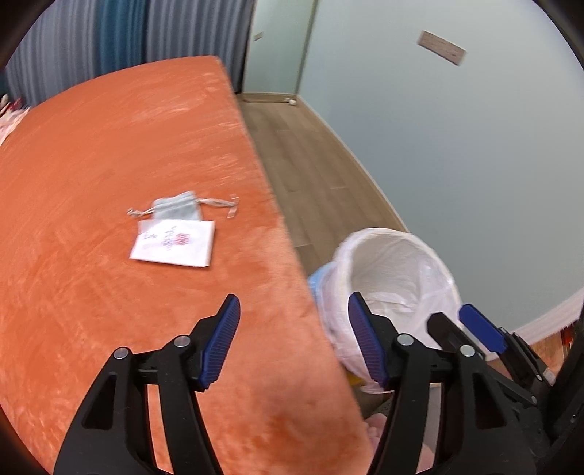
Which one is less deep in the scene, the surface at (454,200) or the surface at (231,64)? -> surface at (454,200)
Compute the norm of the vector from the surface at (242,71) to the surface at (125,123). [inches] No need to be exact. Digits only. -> 57
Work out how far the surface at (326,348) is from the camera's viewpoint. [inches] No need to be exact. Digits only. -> 10
